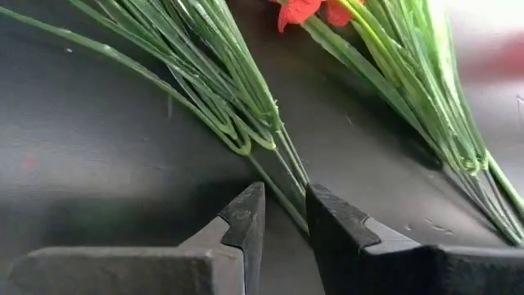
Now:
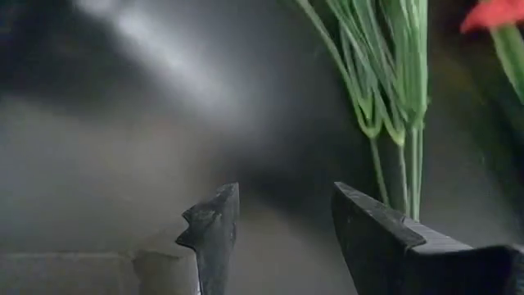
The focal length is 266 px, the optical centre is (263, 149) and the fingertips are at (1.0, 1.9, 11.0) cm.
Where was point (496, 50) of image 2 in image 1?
[312, 37]
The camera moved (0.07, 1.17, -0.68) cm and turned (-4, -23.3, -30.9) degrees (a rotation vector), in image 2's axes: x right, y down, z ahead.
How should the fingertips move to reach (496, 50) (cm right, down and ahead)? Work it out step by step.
Same point in image 1: (312, 37)
Lens distortion: small
With the camera's turn undone = (312, 37) rotated by (4, 23.3, 30.9) degrees = (516, 72)
Shift in y = 72 − 50 = 22 px
Pixels from centre = 72 − 149 = -77 px
Depth = (focal length × move down − pixels from centre × move ahead) ÷ shift = (266 × 1.17 − (-77) × (-0.68)) ÷ 22 = (311.22 − 52.36) ÷ 22 = 258.86 ÷ 22 = 11.8 cm
Right of the camera ≈ 10.5 cm
Down from the camera ≈ -4.5 cm
From the fingertips = (right, down, depth) − fingertips = (10.5, -4.5, 11.8) − (1.0, 1.9, 11.0) = (9.5, -6.4, 0.8) cm
Is that point where the fingertips would close? no
